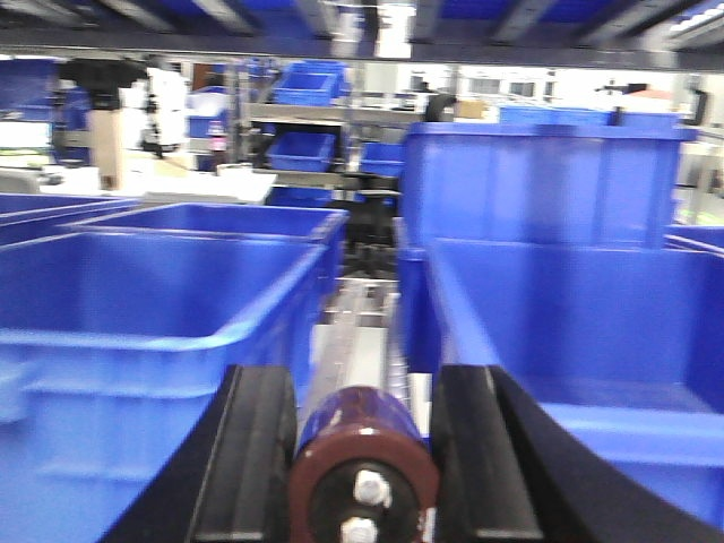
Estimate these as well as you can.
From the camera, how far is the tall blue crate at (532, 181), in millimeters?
702 millimeters
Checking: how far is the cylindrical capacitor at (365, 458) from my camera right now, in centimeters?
9.9 centimeters
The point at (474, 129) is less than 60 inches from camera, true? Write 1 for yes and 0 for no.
1
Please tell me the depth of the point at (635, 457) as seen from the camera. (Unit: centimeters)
24.9 centimeters
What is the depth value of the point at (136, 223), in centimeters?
94.1 centimeters
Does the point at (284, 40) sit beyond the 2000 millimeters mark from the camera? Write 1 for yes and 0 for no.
0
